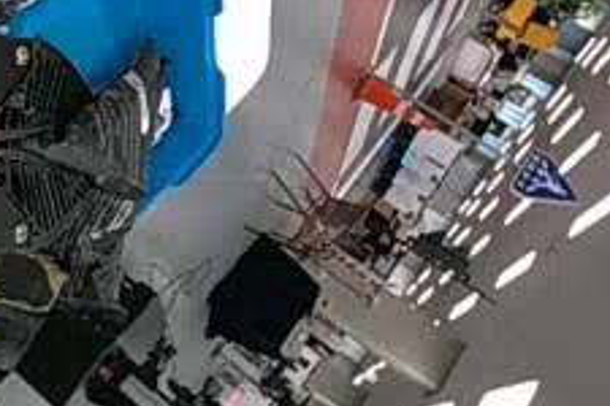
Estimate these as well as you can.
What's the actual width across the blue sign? 0.36 m.
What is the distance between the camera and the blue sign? 4.49 m.
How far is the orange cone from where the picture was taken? 5.01 m.
